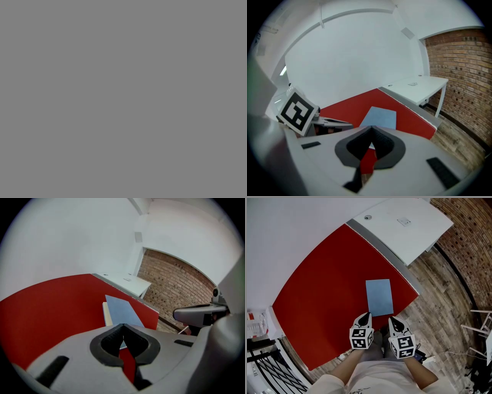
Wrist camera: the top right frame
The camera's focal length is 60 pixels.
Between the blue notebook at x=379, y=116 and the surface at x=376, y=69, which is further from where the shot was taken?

the surface at x=376, y=69

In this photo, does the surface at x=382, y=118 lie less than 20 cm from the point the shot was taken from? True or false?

false

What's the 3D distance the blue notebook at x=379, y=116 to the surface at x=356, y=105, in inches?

12.5 in

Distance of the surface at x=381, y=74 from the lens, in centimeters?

81.4 cm

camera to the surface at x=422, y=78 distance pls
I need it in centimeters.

67.5 cm

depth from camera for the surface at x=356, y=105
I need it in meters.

0.547 m

